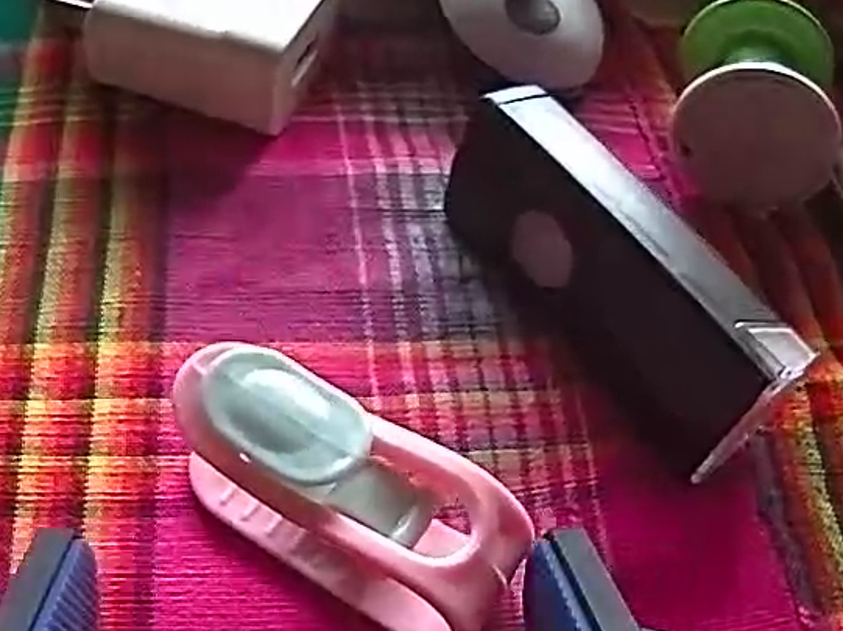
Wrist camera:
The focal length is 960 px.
Q: To blur out the pink clip for privacy, which half of the image can stay sharp, left or right?
A: Right
Q: Suppose the planner mirrors the frame horizontally. Which side, left or right, holds the pink clip?
A: Right
